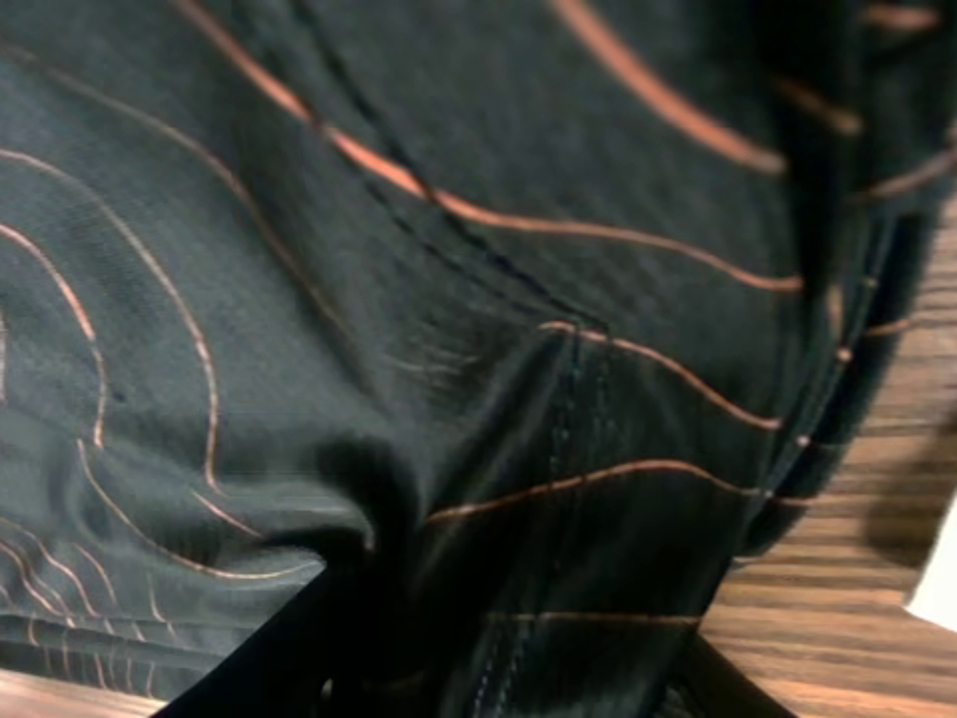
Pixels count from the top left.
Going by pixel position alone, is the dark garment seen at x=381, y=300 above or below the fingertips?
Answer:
above
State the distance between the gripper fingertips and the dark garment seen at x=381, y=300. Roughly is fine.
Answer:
2 in
